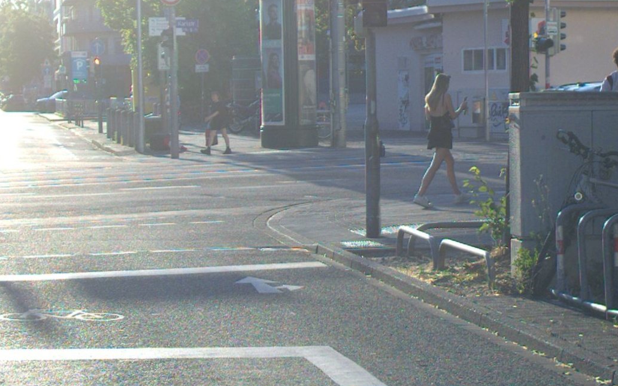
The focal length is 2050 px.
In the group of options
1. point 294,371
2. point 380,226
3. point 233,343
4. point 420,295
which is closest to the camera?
point 294,371

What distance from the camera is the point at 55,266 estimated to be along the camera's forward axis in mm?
19099

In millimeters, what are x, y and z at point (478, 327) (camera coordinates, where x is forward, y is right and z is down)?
(14186, 1173, 922)

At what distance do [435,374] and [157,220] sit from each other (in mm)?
14245

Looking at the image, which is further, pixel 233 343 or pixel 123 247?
pixel 123 247

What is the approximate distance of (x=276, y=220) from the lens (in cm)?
2579

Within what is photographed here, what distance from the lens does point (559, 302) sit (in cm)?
1490

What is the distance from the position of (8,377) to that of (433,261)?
807cm

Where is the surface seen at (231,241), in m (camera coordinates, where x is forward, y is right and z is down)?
(22.55, -0.85, 0.53)

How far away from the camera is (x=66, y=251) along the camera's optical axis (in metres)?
20.8

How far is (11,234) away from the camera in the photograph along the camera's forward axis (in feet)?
77.0

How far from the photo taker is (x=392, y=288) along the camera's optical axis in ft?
55.5

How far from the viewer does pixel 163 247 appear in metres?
21.5

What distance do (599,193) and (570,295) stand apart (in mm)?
813

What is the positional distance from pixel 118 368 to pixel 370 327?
2.75 meters

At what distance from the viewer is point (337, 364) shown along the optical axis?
12.2 meters

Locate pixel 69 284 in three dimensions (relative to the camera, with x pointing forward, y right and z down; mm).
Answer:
(17139, -1998, 760)

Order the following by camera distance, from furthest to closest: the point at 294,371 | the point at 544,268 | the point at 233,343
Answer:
the point at 544,268
the point at 233,343
the point at 294,371

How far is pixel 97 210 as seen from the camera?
28214 mm

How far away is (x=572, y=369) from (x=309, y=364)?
1.54m

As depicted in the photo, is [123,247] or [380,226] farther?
[380,226]

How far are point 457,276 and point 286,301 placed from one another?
6.56ft
